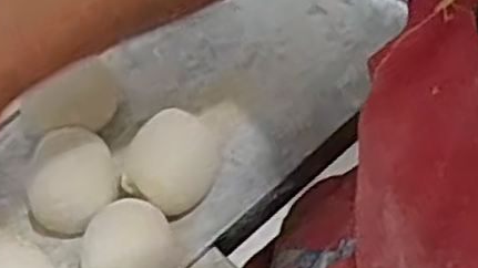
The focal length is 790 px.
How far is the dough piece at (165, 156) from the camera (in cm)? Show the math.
Opposite edges: (204, 117), (146, 200)
True size ~ 6.4 cm
Size in pixels = sqrt((204 - 146)**2 + (200 - 117)**2) = 101 px
Depth = focal length * true size / size in pixels = 790 * 6.4 / 101 = 50.1 cm
